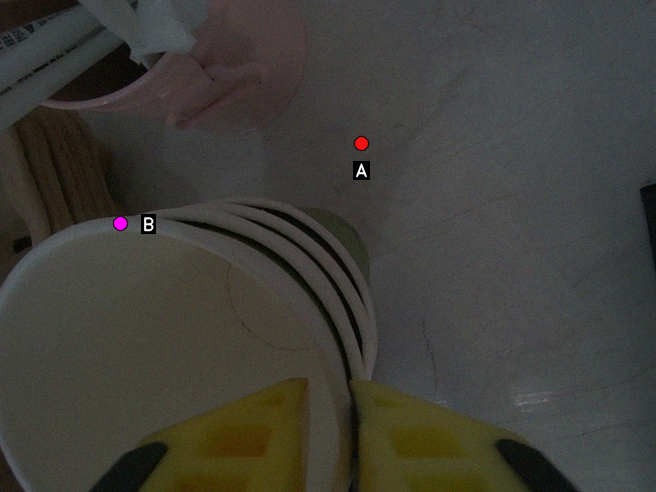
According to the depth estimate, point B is 7.9 centimetres from the camera.
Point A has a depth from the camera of 22.5 centimetres.
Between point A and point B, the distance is 16.7 centimetres.
